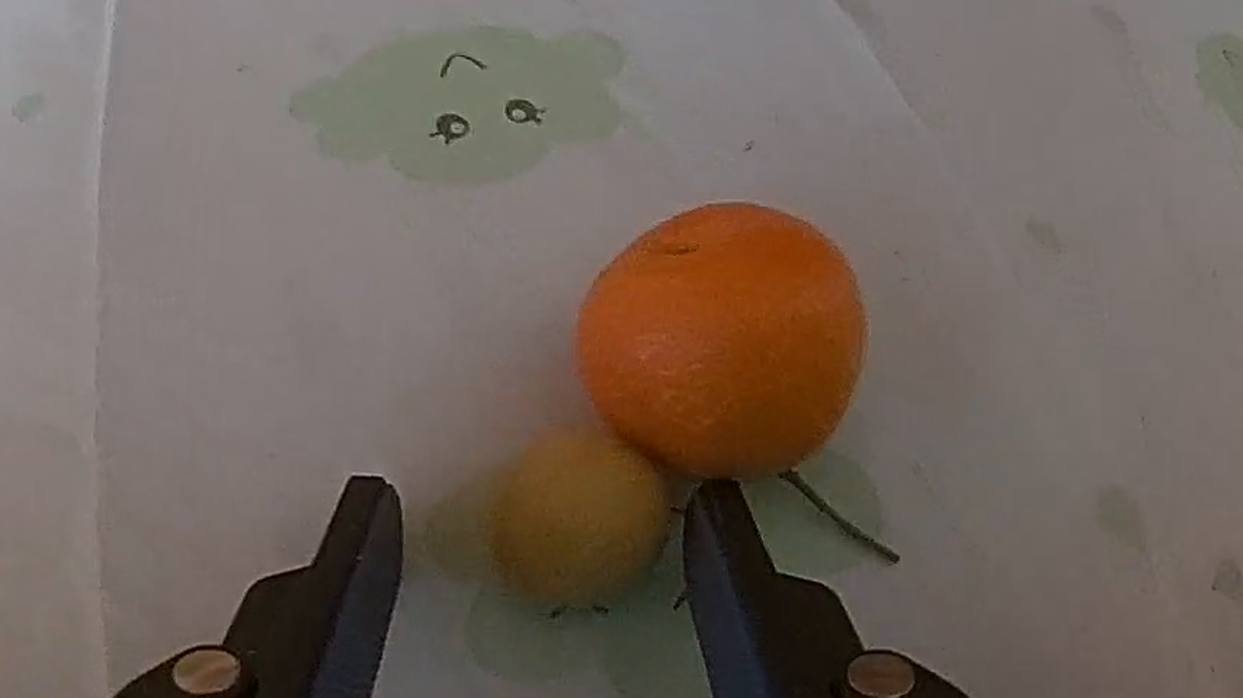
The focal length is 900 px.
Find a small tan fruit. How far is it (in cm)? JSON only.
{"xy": [582, 515], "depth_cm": 10.7}
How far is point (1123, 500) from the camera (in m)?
0.13
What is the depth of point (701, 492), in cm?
10.9
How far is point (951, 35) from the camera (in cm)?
19.7
